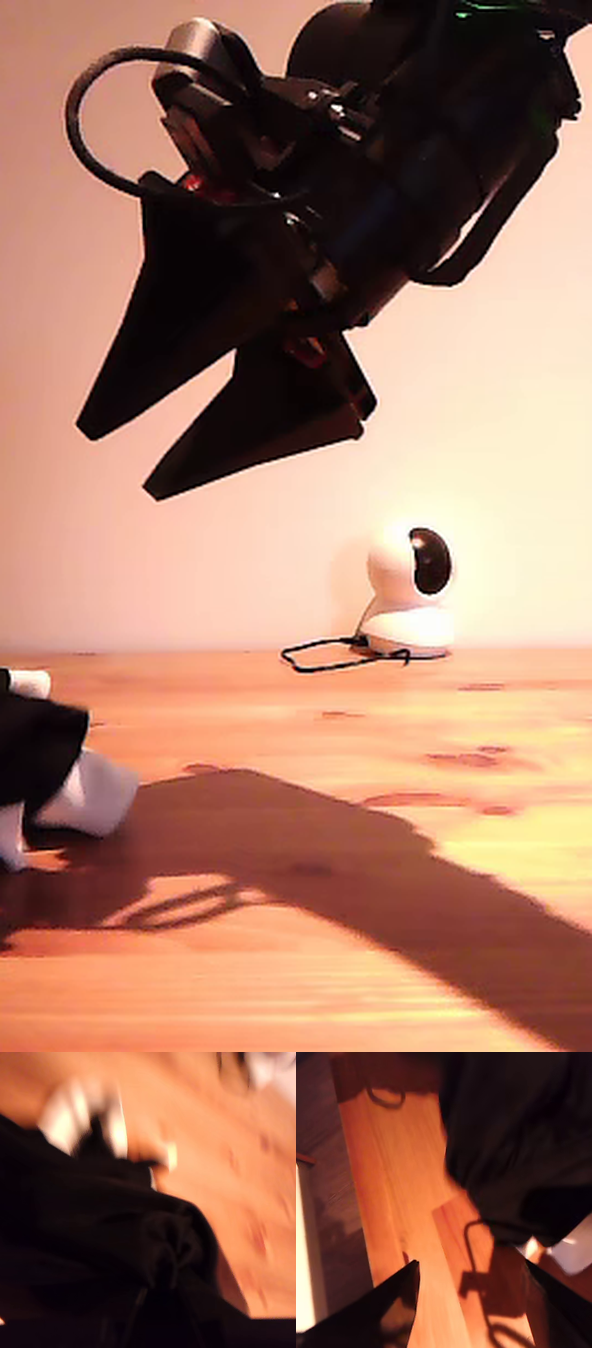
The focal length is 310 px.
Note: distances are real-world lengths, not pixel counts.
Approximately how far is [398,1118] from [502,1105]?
0.15m

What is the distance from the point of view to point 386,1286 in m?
0.10

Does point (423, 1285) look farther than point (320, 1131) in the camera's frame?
No

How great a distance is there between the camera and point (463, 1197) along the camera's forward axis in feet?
1.01

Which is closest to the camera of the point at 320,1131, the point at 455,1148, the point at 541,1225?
the point at 541,1225

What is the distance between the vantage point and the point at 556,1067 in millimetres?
265

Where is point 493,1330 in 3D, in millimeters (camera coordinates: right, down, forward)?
(41, 107, 257)

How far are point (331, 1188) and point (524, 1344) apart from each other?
1522mm

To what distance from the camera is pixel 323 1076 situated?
197.9cm

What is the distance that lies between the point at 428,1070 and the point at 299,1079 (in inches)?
80.27

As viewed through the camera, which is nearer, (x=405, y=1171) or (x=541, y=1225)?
(x=541, y=1225)

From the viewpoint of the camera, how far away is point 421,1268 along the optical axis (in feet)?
1.01

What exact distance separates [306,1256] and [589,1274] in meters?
0.31

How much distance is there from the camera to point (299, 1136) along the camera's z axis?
1.89 metres

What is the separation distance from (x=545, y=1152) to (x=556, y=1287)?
0.588 ft

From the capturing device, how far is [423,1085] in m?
0.38

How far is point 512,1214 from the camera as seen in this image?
26.5cm

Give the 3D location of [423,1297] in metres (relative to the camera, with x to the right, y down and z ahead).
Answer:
(-0.019, 0.092, 0.298)

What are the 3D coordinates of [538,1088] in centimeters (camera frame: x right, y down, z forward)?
(8.1, -9.6, 26.8)

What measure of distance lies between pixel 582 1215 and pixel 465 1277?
4.51 inches

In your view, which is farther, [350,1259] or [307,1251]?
[350,1259]

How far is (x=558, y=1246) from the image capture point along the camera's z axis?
0.24 metres

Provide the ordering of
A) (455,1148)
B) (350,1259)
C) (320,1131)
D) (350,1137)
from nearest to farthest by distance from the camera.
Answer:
(455,1148) < (350,1137) < (350,1259) < (320,1131)
